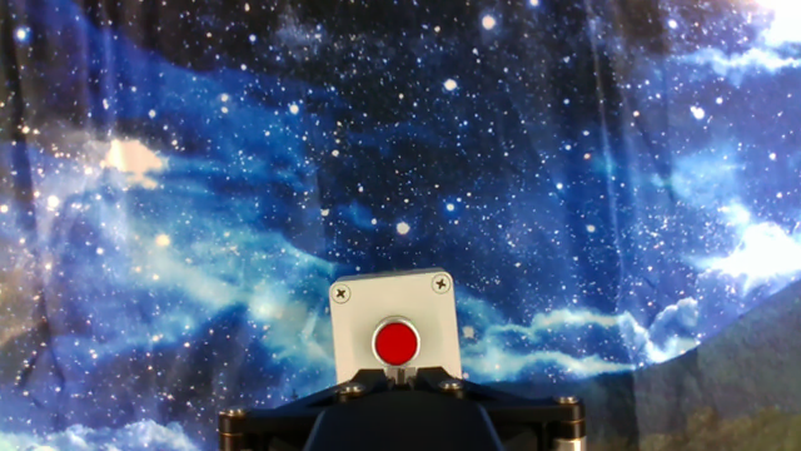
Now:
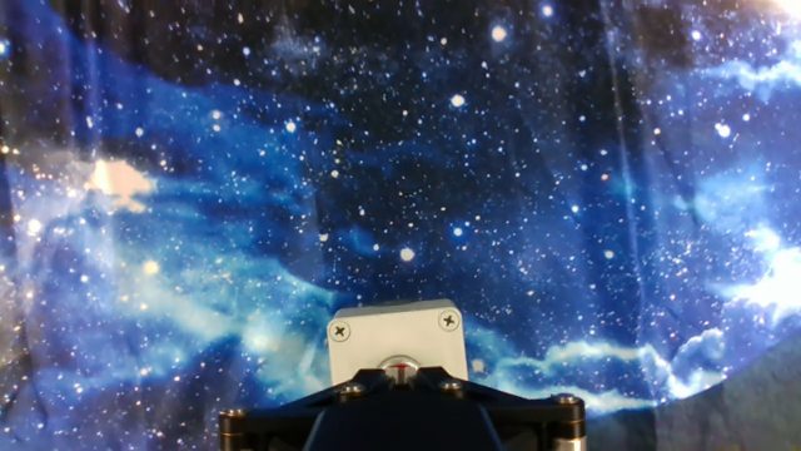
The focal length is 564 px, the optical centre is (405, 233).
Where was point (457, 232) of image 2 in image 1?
[449, 207]
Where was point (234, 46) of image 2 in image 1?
[241, 34]
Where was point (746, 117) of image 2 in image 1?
[719, 100]
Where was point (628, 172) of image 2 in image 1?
[609, 151]
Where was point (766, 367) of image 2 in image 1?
[737, 334]
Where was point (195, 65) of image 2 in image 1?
[205, 51]
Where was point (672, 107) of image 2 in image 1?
[650, 91]
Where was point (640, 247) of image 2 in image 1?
[619, 221]
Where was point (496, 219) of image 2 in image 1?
[486, 196]
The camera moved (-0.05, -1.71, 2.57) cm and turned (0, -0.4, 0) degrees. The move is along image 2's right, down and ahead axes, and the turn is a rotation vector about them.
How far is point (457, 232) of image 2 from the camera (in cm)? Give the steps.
Match in image 1: (449, 207)
Lens distortion: small
Corrected for the turn = (449, 207) rotated by (0, 0.4, 0) degrees = (453, 207)
Parallax in y = 207 - 232 = -25 px
Pixels from centre = 207 - 233 = -26 px
Depth = (focal length × move down - pixels from centre × move ahead) / parallax = (564 × (-1.71) - (-26) × 2.57) / (-25) = (-964.44 - (-66.82)) / (-25) = -897.62 / (-25) = 35.9 cm
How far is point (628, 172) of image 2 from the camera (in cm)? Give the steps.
Match in image 1: (609, 151)
Lens distortion: small
Corrected for the turn = (609, 151) rotated by (0, 0.4, 0) degrees = (613, 151)
Parallax in y = 151 - 172 = -21 px
Pixels from centre = 151 - 233 = -82 px
Depth = (focal length × move down - pixels from centre × move ahead) / parallax = (564 × (-1.71) - (-82) × 2.57) / (-21) = (-964.44 - (-210.74)) / (-21) = -753.7 / (-21) = 35.9 cm
